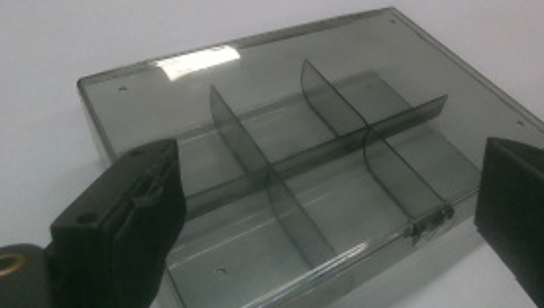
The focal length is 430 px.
The z-distance from the camera to the point at (52, 87) is 24.4 centimetres.
The depth of the point at (126, 2) is 30.6 centimetres.
Measured from the camera, the farther of the point at (495, 291) and the point at (277, 57) is the point at (277, 57).
Between the point at (189, 303) and the point at (356, 181), the one that lies farther from the camera is the point at (356, 181).
The point at (262, 279) is at a depth of 18.1 centimetres.
Straight-line distance, the point at (126, 2) to the point at (356, 181): 21.0 centimetres.
The 3D distance between the point at (189, 303) and the point at (262, 279) comes to 3.1 centimetres.
